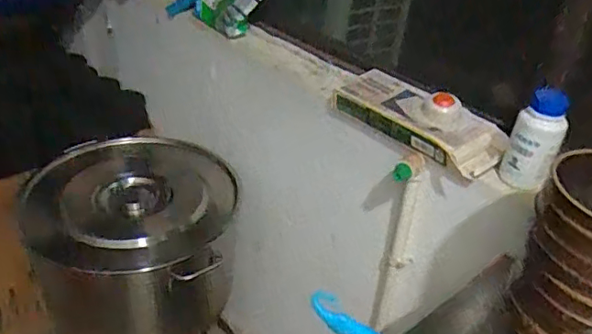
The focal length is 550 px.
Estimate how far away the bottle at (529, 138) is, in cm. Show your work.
Endpoints: (556, 88), (516, 189)
True size ≈ 16.1 cm
Size in the image = √((556 − 516)² + (189 − 88)²) = 109 px
Distance from the camera = focal length × true size ÷ size in the image = 550 × 16.1 ÷ 109 = 81.2 cm
